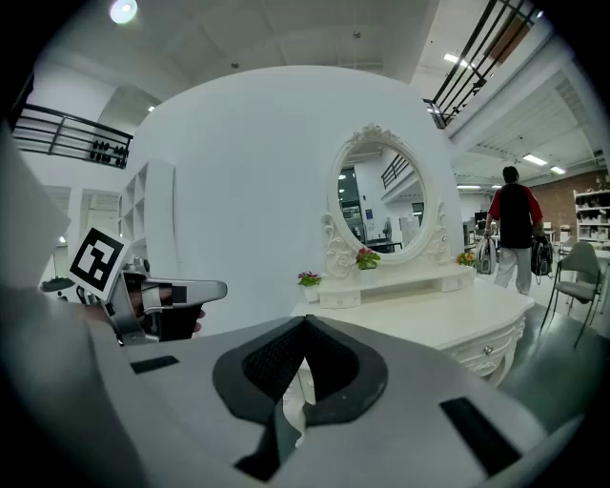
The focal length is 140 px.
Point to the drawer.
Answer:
(491, 346)

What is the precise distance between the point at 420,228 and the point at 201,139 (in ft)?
4.886

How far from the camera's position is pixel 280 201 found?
0.712 metres

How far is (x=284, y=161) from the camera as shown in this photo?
69.7cm

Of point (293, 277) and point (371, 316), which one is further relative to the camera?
point (293, 277)

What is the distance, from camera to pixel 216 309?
802 millimetres

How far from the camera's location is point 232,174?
74.3 cm

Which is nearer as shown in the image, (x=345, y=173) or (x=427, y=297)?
(x=427, y=297)

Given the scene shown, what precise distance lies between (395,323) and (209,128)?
1519mm

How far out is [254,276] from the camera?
2.454 feet

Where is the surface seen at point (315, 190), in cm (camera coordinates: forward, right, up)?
(68.3, 4.4, 26.4)

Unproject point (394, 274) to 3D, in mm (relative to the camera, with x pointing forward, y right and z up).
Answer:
(592, 402, -139)

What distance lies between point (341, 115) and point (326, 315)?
100.0 centimetres

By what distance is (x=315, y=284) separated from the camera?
2.095 feet

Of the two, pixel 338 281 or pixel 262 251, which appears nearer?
pixel 338 281

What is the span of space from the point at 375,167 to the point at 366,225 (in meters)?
0.309

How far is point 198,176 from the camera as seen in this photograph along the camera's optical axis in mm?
781

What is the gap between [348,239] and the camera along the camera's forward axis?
62.7 centimetres
